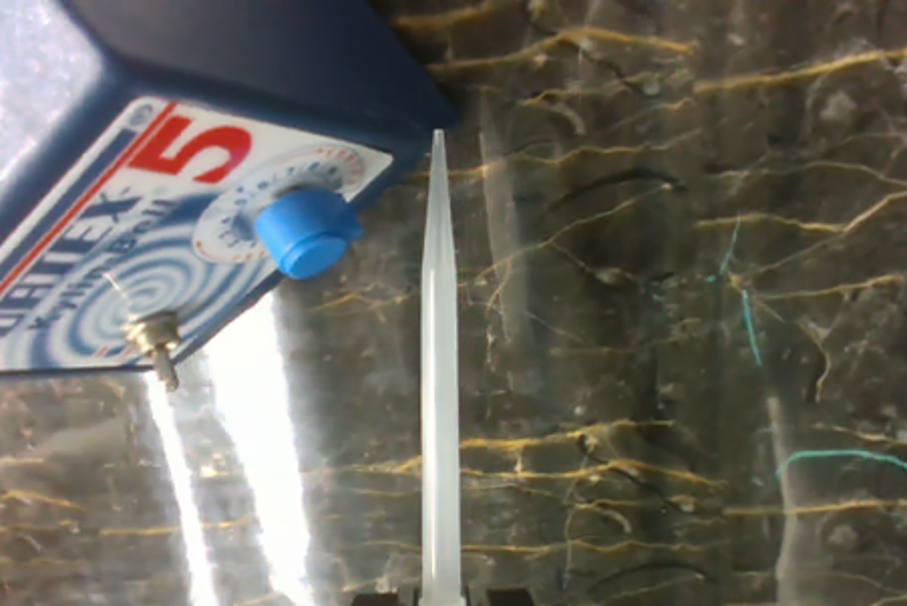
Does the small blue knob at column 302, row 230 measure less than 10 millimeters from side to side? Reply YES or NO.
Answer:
NO
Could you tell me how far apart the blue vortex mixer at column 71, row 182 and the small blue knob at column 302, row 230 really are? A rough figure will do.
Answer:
59 millimeters
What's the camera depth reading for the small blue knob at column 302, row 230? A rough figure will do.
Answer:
227 millimeters
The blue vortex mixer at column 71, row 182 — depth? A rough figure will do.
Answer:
183 millimeters
